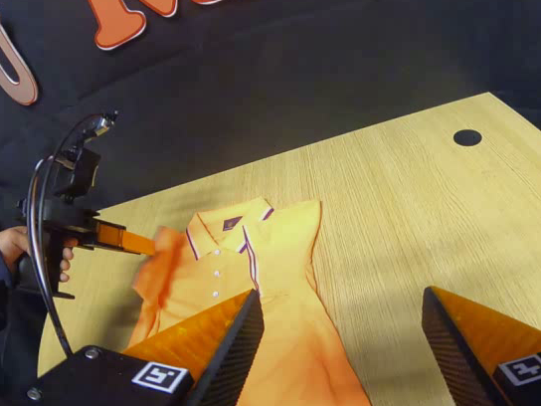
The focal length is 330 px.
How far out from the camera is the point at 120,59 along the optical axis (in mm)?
498

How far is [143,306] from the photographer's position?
485 mm

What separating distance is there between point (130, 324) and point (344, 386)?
36.3 cm

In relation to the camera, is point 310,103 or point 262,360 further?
point 310,103

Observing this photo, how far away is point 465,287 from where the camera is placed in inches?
12.35

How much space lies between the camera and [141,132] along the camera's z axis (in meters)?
0.65

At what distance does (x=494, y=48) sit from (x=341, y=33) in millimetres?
332

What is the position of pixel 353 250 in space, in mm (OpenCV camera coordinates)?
(113, 77, 432)

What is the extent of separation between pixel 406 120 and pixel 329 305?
474 millimetres

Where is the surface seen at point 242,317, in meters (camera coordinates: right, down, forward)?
(-0.014, 0.056, 0.130)

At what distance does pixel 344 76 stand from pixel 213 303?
498 mm

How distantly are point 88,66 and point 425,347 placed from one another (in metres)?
0.74

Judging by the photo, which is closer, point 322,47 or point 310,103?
point 322,47

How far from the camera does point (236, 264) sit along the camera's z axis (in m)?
0.49

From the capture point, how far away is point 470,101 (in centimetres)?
58.1

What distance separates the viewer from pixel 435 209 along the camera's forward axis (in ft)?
1.38

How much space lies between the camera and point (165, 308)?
472 mm

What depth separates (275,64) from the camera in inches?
20.54

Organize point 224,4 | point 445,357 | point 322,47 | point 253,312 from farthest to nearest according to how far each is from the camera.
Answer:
1. point 322,47
2. point 224,4
3. point 253,312
4. point 445,357

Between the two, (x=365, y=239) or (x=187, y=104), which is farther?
(x=187, y=104)

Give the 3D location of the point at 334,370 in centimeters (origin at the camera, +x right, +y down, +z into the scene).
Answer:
(6.0, 21.6, 30.8)

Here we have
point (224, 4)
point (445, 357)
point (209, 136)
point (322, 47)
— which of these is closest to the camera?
point (445, 357)

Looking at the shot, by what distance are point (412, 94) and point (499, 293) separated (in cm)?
47.3
